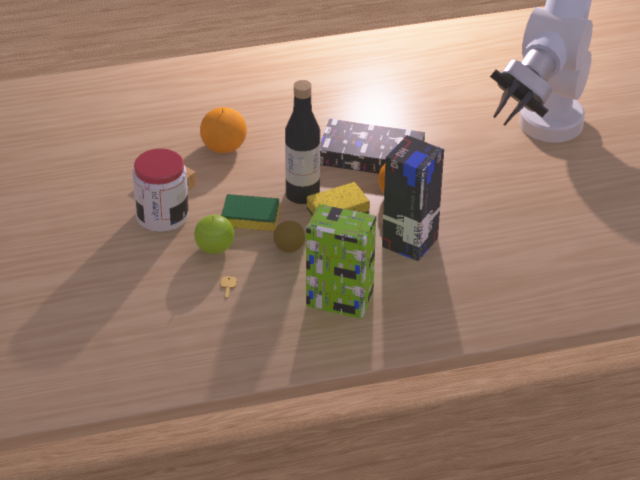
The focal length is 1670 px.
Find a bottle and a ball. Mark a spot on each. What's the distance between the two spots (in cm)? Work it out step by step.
Bottle: at (302, 147), depth ≈ 280.7 cm
Ball: at (289, 236), depth ≈ 275.6 cm
Offset in the image plane ≈ 15.1 cm
Depth offset = 280.7 - 275.6 = 5.1 cm
Distance = √(offset in the image plane² + depth offset²) = √(15.1² + 5.1²) = 15.9 cm
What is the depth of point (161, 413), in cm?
252.7
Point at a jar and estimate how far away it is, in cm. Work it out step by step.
Pixel: (160, 190)
Edge pixels: (157, 149), (164, 231)
Span in the image = √((164 - 157)² + (231 - 149)²) = 82 px
Actual span ≈ 13.8 cm
Distance from the camera = focal length · actual span / span in the image = 1670 · 13.8 / 82 = 281.0 cm
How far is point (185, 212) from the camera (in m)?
2.831
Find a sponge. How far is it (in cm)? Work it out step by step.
Pixel: (251, 212)
Edge pixels: (222, 210), (278, 214)
Span in the image = √((278 - 222)² + (214 - 210)²) = 56 px
Actual span ≈ 9.5 cm
Distance from the camera = focal length · actual span / span in the image = 1670 · 9.5 / 56 = 283.3 cm
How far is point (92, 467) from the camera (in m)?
3.452
